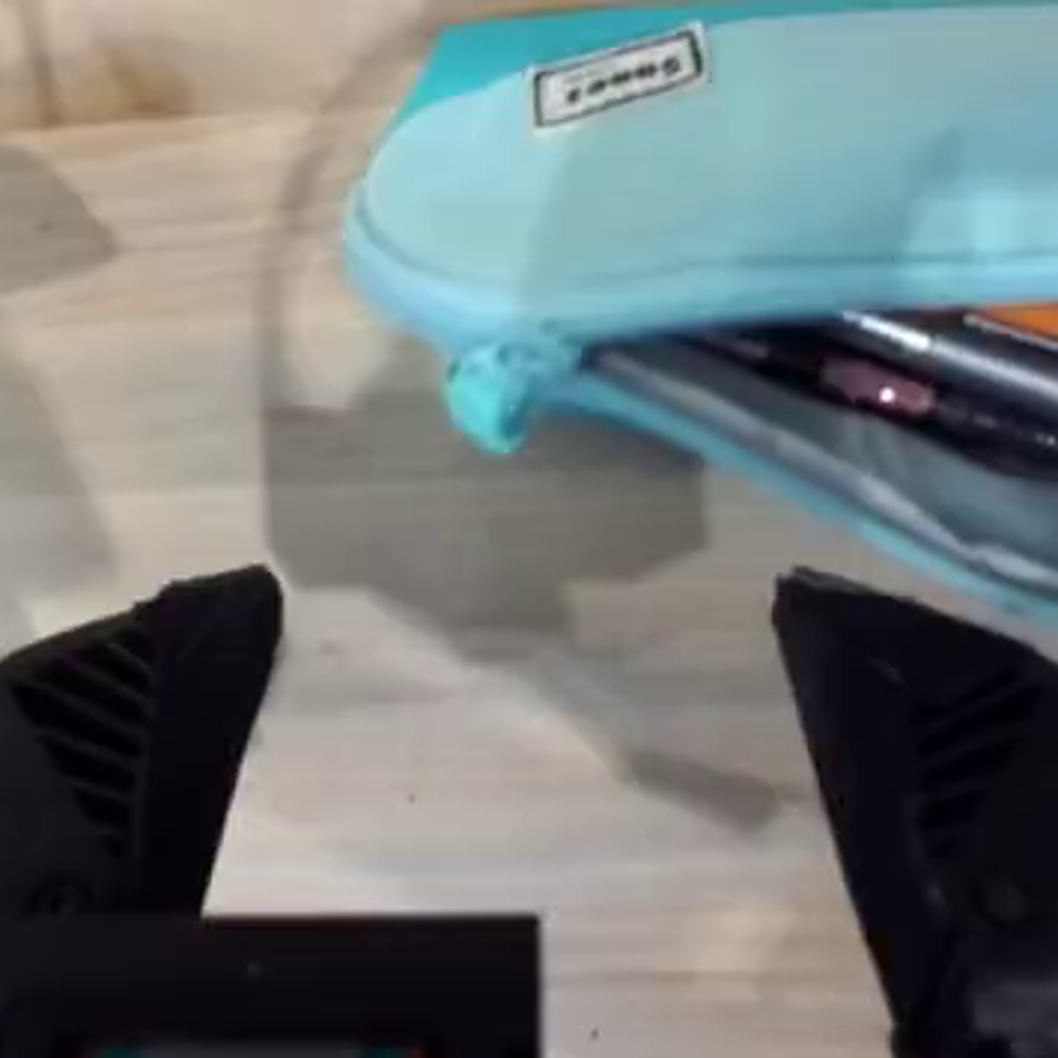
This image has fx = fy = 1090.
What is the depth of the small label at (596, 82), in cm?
20.4
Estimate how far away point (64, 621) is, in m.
0.306
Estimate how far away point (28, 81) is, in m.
0.260
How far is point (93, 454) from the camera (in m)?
0.289
